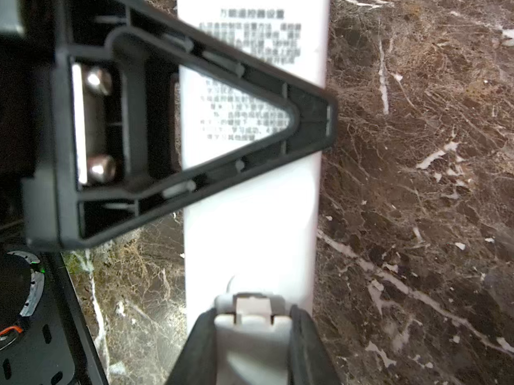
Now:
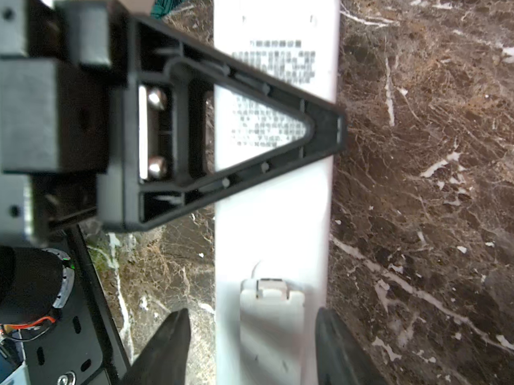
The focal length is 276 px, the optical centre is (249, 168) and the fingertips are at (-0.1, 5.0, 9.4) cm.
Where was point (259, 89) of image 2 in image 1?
[232, 70]
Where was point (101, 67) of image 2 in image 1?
[11, 37]
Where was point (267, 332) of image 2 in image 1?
[246, 357]
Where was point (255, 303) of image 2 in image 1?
[233, 329]
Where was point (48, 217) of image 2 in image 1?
out of view
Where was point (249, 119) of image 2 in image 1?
[222, 107]
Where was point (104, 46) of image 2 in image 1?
[13, 8]
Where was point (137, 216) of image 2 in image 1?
[77, 231]
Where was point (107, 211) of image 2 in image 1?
[37, 225]
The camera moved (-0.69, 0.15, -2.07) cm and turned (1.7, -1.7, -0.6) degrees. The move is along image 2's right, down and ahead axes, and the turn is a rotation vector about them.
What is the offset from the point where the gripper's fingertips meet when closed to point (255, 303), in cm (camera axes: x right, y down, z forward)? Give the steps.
Same point in image 1: (233, 329)
Lens distortion: small
Corrected for the turn = (233, 329) rotated by (-1.7, 1.7, 0.6) degrees = (239, 340)
Shift in y = 340 - 303 = 37 px
Pixels from centre = 340 - 168 = 172 px
Depth = (focal length * move down - pixels from centre * move ahead) / shift = (276 * 0.15 - 172 * (-2.07)) / 37 = (41.4 - (-356.04)) / 37 = 397.44 / 37 = 10.7 cm
Right of the camera ≈ 0.2 cm
Down from the camera ≈ 4.9 cm
From the fingertips = (right, down, depth) - fingertips = (0.2, 4.9, 10.7) - (-0.1, 5.0, 9.4) = (0.3, -0.1, 1.3) cm
Between the fingers? maybe
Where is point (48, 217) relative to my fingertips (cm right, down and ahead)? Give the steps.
Same point in image 1: out of view, so can't triangulate
Depth ≈ 7.8 cm
Right of the camera = (x - centre x) * depth / focal length = (48 - 249) * 7.8 / 276 = -5.7 cm
Down from the camera = (y - centre y) * depth / focal length = (217 - 168) * 7.8 / 276 = 1.4 cm
From the fingertips = (right, down, depth) - fingertips = (-5.7, 1.4, 7.8) - (-0.1, 5.0, 9.4) = (-5.6, -3.6, -1.6) cm
Between the fingers? no
